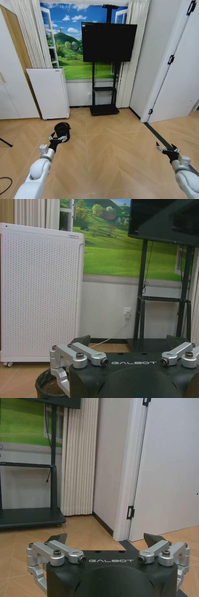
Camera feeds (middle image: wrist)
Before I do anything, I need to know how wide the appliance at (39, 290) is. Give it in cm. 55.7 centimetres.
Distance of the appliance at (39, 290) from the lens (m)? 1.186 metres.
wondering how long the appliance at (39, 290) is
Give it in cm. 98.5 centimetres.
